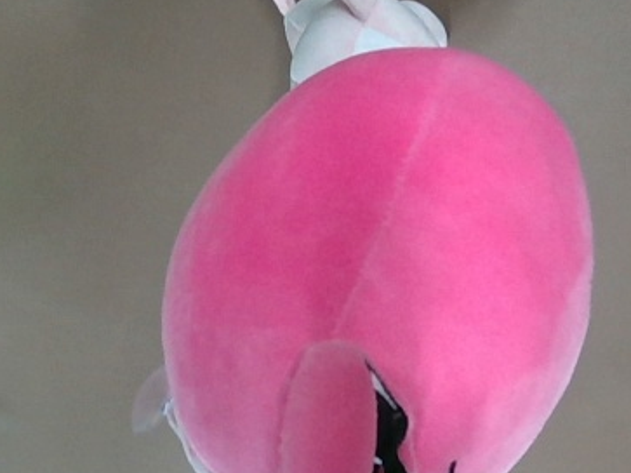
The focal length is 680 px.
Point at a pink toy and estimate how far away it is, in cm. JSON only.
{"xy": [390, 239], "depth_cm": 17.9}
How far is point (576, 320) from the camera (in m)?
0.199
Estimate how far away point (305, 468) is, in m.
0.134
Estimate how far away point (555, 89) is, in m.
0.528
